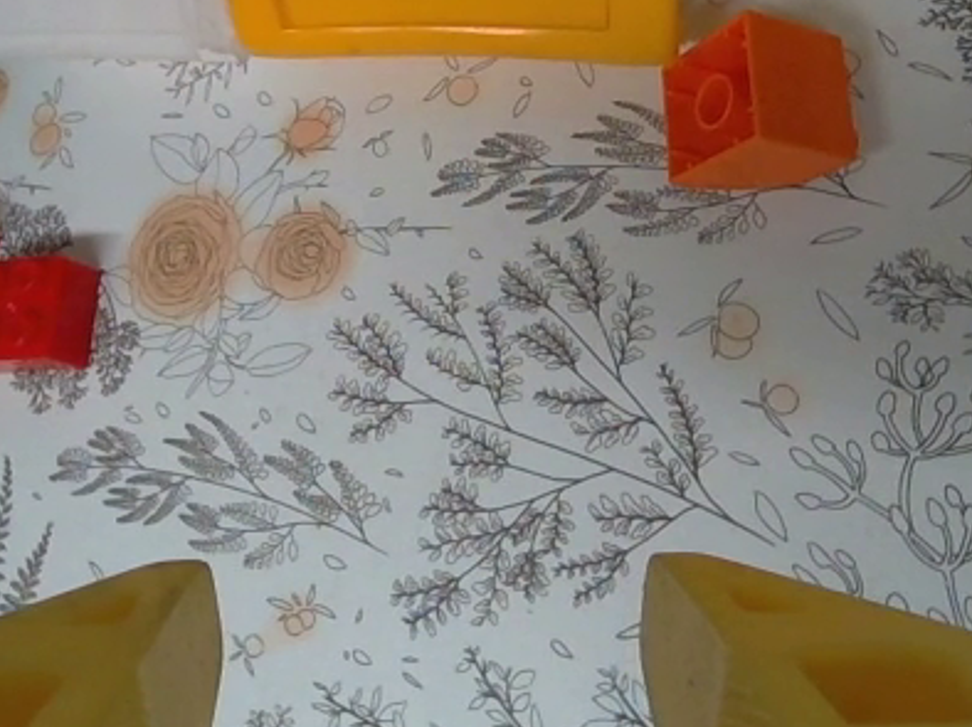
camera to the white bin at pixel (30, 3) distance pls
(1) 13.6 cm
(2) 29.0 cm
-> 2
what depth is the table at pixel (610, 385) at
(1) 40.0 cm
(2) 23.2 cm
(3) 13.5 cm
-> 2
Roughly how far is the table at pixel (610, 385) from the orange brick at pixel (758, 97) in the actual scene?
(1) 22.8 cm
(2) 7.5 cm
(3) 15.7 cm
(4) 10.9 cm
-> 2
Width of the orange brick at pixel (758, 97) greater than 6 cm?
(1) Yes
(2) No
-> 2
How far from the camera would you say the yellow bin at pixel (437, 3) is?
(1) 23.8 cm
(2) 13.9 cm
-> 1
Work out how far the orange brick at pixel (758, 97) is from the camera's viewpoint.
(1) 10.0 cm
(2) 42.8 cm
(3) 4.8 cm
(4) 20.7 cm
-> 4
